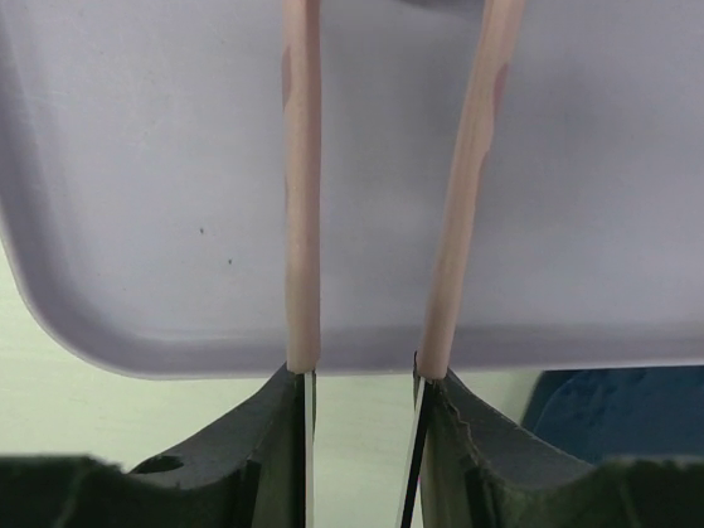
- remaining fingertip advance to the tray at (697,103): 56 millimeters.
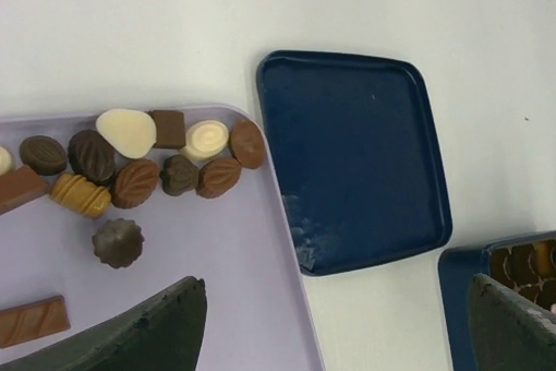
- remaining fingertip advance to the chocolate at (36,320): 45 millimeters.
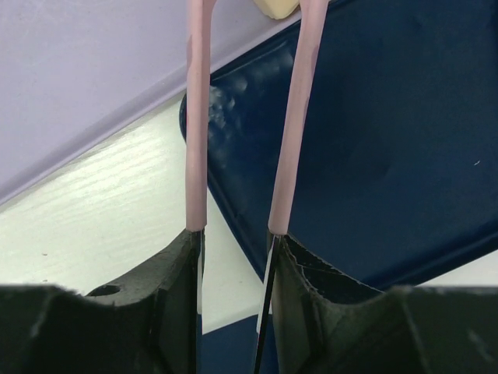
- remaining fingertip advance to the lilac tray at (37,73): 64 millimeters.
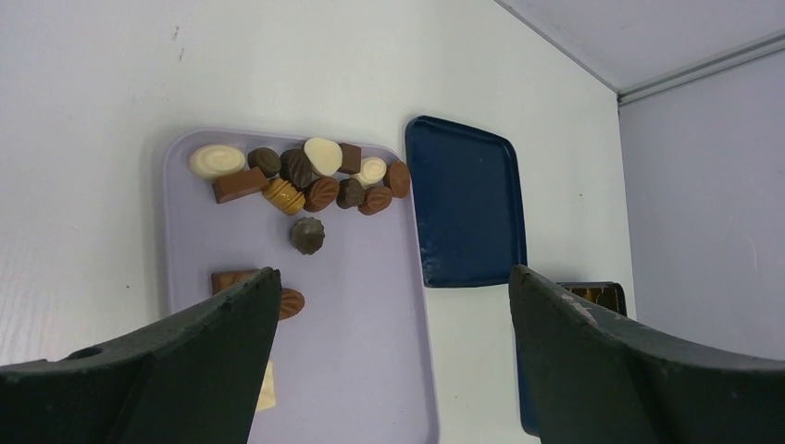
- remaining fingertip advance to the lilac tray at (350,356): 49 millimeters.
